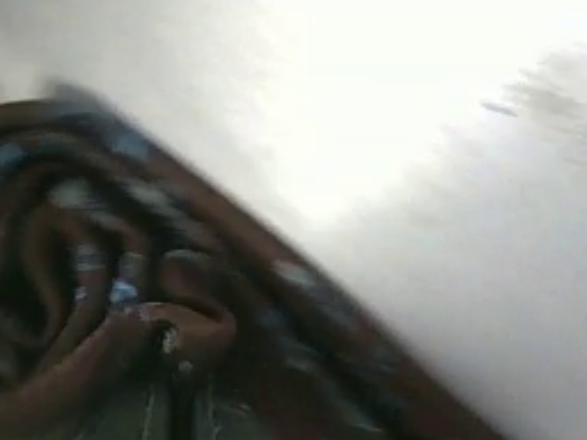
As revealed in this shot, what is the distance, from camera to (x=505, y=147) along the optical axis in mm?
110

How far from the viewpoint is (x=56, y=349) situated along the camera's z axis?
12.7 centimetres

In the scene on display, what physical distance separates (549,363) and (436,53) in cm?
4.0

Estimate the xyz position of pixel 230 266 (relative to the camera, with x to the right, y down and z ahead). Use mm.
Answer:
(-9, 7, 140)

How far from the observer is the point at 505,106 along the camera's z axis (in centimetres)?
10.7

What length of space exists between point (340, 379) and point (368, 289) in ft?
0.046

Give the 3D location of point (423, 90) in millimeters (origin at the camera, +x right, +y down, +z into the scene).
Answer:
(14, -14, 112)

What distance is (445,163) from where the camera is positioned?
115 millimetres

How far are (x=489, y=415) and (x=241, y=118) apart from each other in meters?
0.051

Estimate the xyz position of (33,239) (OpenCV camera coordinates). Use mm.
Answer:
(-36, 3, 135)

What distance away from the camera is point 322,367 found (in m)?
0.139

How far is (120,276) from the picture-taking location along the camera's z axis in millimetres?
133

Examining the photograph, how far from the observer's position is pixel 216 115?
133 millimetres

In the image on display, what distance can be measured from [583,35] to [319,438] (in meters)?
0.066

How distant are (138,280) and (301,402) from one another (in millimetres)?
28

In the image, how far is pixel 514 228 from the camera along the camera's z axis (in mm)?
115

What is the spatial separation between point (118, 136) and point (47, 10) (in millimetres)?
21

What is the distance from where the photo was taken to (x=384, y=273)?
0.130 meters
